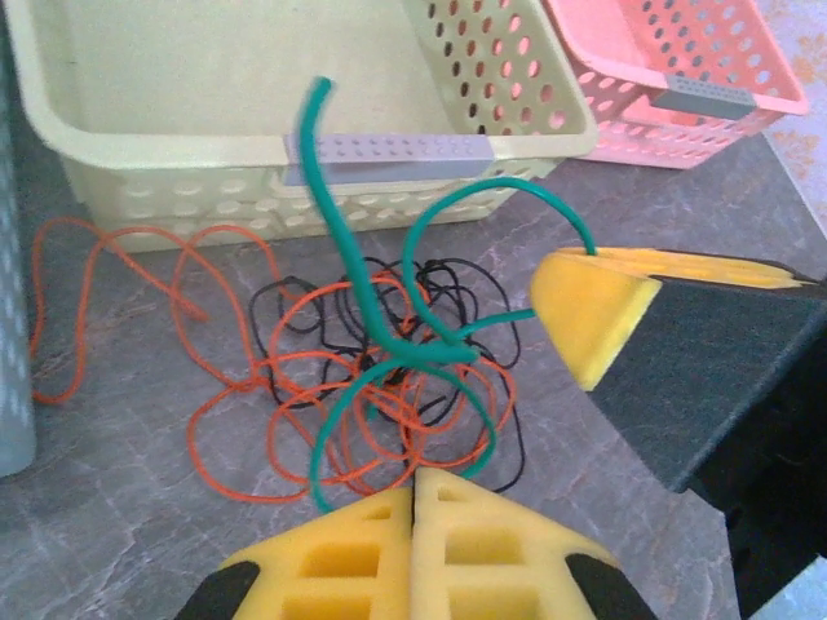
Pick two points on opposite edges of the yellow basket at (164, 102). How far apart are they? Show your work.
Physical span ≈ 20.4 cm
Opposite edges: (30, 119), (592, 119)
Span in pixels = 592 − 30 = 562 px
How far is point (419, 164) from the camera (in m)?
0.178
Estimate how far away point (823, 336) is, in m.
0.110
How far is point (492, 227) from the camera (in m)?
0.291
